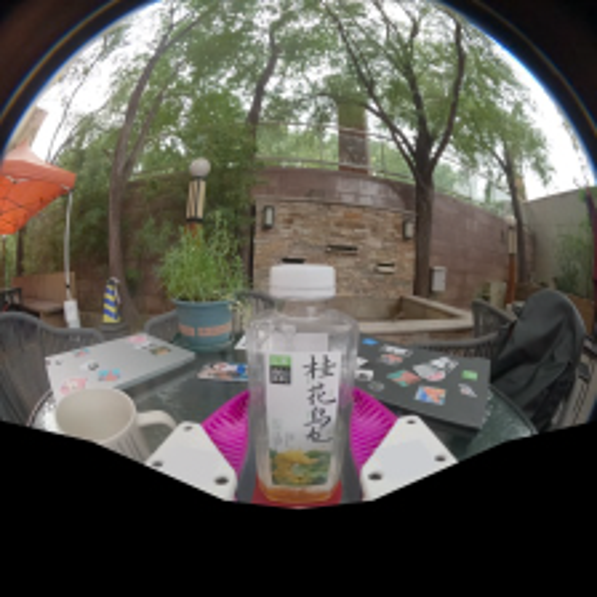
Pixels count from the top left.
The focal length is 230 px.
Estimate depth: pixel (x=470, y=273).
[A] 5.81 m [B] 3.59 m
B
As seen in the photo, which lies farther from the camera: pixel (x=419, y=163) or pixel (x=425, y=358)?
[A] pixel (x=419, y=163) [B] pixel (x=425, y=358)
A
Estimate the camera's range to pixel (x=425, y=227).
[A] 1.02 m [B] 3.21 m [C] 5.70 m [D] 1.81 m
B
What's the distance between pixel (x=470, y=273) and pixel (x=419, y=163)?
[A] 2.26 m [B] 1.06 m [C] 1.55 m [D] 0.72 m
A
